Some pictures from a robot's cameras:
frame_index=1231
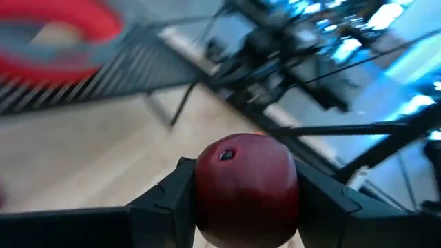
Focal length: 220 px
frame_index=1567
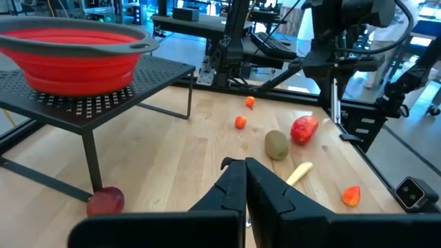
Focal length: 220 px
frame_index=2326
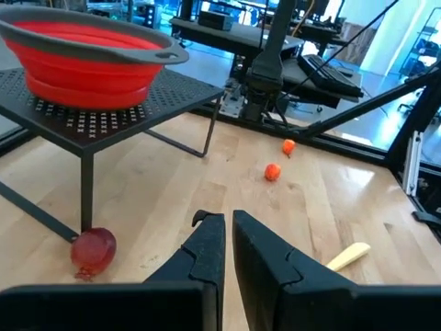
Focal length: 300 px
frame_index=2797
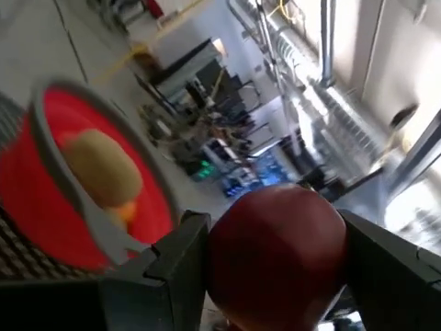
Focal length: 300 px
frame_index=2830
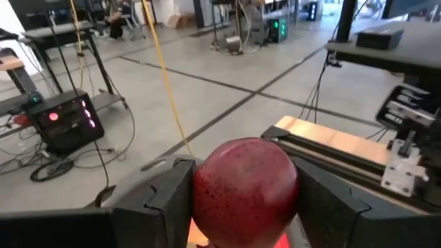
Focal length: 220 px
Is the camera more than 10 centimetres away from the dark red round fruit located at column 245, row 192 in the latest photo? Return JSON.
{"estimate": false}

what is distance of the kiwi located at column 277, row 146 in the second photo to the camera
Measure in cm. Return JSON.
{"estimate_cm": 46.7}

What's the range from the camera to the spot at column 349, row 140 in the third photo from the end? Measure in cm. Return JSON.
{"estimate_cm": 81.2}

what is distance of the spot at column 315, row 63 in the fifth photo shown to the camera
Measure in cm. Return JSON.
{"estimate_cm": 357.3}

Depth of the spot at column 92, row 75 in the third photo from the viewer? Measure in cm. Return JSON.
{"estimate_cm": 27.8}

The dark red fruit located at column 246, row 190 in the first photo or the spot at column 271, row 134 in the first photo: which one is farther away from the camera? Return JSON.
{"estimate": "spot at column 271, row 134 in the first photo"}

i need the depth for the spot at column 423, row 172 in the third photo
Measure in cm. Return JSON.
{"estimate_cm": 76.3}

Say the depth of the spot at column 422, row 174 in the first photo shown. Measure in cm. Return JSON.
{"estimate_cm": 294.7}

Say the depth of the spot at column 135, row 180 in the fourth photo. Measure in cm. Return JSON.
{"estimate_cm": 27.3}

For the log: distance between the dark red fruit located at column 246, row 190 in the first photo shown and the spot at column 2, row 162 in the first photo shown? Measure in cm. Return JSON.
{"estimate_cm": 40.5}

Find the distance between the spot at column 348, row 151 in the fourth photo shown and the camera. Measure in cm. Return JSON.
{"estimate_cm": 462.0}

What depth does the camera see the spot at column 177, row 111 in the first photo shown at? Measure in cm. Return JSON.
{"estimate_cm": 47.7}

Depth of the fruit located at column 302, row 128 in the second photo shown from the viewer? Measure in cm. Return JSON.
{"estimate_cm": 53.1}

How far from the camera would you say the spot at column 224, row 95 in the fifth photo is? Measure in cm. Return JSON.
{"estimate_cm": 294.8}

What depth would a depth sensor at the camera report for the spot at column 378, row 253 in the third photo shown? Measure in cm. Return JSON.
{"estimate_cm": 46.4}

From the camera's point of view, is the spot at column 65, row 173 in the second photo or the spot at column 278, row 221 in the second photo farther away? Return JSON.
{"estimate": "spot at column 65, row 173 in the second photo"}

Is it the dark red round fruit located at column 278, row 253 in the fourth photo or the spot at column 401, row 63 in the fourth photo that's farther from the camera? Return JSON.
{"estimate": "spot at column 401, row 63 in the fourth photo"}

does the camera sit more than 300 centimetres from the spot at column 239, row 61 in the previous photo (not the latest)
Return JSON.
{"estimate": true}

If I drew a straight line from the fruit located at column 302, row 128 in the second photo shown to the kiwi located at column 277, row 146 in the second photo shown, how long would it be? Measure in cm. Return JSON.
{"estimate_cm": 10.6}

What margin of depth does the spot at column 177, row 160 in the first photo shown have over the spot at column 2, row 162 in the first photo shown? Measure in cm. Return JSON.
{"estimate_cm": 14.0}

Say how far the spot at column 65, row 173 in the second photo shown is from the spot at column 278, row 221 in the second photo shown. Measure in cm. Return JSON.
{"estimate_cm": 41.9}

